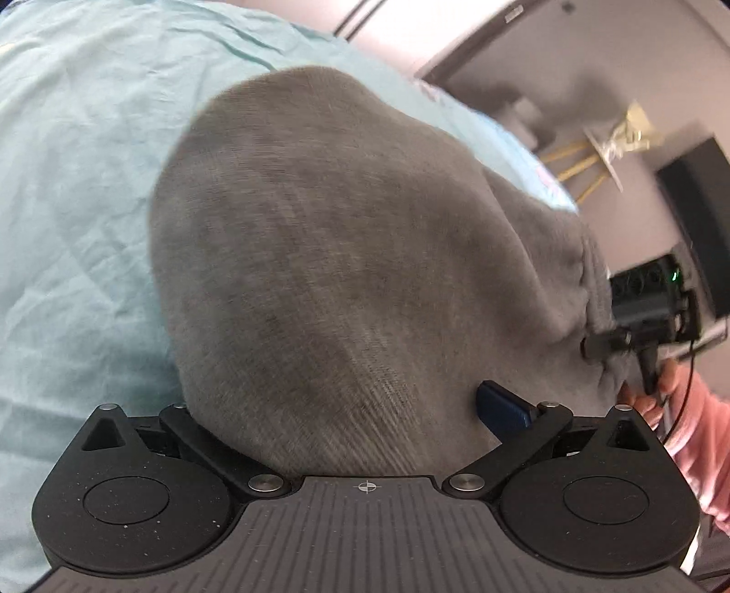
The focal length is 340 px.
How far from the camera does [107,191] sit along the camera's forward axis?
11.9 cm

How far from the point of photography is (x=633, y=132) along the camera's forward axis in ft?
4.481

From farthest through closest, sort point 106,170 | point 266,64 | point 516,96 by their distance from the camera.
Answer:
1. point 516,96
2. point 266,64
3. point 106,170

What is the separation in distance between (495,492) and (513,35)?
2892mm

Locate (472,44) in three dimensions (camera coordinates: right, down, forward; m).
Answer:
(0.834, -2.034, 2.031)

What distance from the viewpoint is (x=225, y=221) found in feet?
0.249

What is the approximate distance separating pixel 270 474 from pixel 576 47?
274.6 cm

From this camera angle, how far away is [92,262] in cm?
10.8

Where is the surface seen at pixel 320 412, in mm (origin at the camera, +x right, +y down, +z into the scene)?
(-10, 25, 74)

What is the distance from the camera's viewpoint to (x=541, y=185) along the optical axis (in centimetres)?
67.2

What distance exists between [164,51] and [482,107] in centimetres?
254.3

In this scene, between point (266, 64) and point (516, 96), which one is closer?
point (266, 64)

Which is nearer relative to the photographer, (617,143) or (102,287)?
(102,287)

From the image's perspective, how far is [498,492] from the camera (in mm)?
61

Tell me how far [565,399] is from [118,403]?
236 millimetres

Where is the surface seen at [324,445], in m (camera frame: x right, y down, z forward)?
(-0.009, 0.032, 0.072)

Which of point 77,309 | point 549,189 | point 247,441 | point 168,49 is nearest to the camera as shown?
point 247,441

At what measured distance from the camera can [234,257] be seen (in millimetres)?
74

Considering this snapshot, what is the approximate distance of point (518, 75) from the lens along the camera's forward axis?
1896mm

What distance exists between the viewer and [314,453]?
0.072 meters

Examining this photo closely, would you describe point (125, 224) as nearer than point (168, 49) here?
Yes

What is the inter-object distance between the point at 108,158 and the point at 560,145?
2.472 metres

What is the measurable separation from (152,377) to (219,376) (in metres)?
0.070
